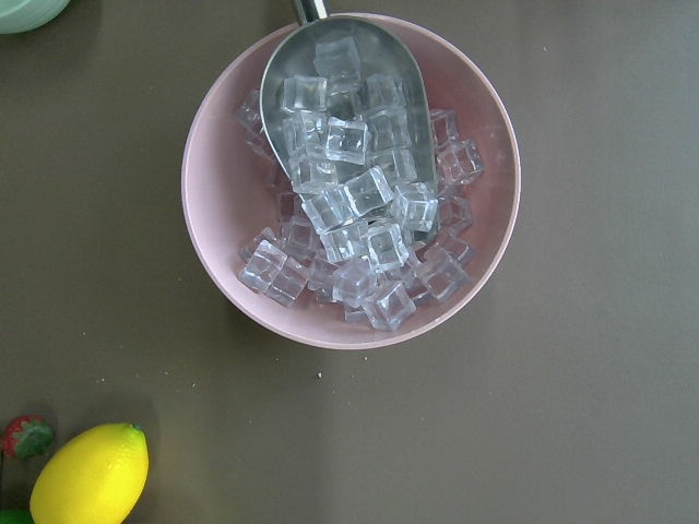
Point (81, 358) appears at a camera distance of 40.1 cm.
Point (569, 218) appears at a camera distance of 38.7 cm.
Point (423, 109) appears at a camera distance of 29.7 cm.
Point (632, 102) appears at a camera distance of 38.8 cm.
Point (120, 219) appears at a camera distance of 40.5 cm.
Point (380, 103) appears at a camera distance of 30.6 cm.
